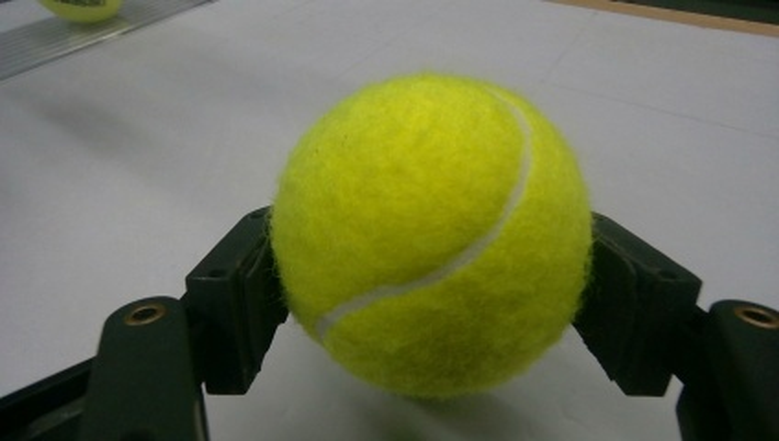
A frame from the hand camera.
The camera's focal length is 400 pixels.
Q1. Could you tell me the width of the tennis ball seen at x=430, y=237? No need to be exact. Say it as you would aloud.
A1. Forty-eight millimetres

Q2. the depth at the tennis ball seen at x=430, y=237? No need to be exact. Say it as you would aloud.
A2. Forty-nine millimetres

